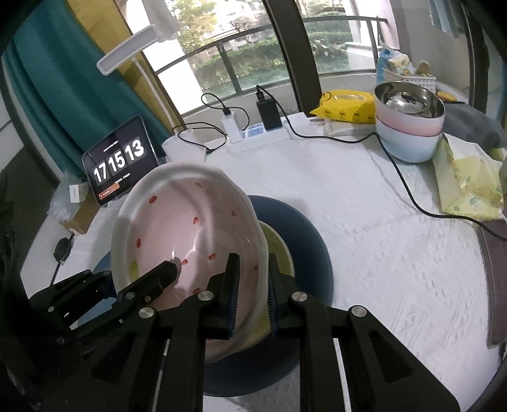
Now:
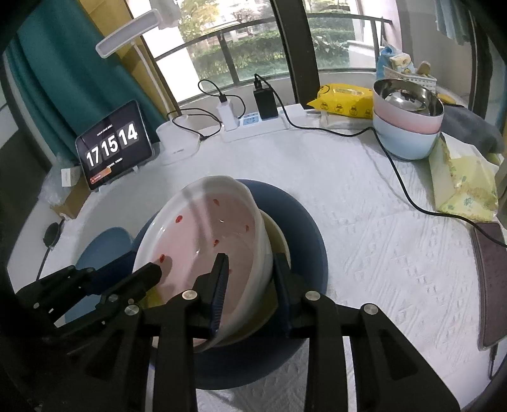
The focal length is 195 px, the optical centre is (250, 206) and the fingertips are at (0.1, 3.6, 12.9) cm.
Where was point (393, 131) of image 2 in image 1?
[396, 135]
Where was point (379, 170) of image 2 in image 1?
[384, 175]
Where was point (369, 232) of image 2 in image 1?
[376, 240]
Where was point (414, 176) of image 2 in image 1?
[419, 179]
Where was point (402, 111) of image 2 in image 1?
[404, 116]
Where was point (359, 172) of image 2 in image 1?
[365, 179]
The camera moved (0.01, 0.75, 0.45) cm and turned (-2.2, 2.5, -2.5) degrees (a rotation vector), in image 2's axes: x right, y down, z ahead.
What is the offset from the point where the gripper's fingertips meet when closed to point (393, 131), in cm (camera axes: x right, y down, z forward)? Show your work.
In image 1: (396, 135)
Lens distortion: too large to triangulate
Estimated depth ~ 19.7 cm
Right of the camera ~ 19.3 cm
Down from the camera ~ -10.2 cm
From the fingertips = (right, down, depth) - fingertips = (19.3, -10.2, 19.7) - (0.1, 3.6, 12.9) = (19.2, -13.8, 6.8) cm
Between the fingers? no
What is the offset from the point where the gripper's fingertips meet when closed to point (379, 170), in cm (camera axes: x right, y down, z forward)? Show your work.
In image 1: (384, 175)
Lens distortion: too large to triangulate
Estimated depth ~ 23.7 cm
Right of the camera ~ 18.9 cm
Down from the camera ~ -5.4 cm
From the fingertips = (right, down, depth) - fingertips = (18.9, -5.4, 23.7) - (0.1, 3.6, 12.9) = (18.8, -9.0, 10.8) cm
Between the fingers? no
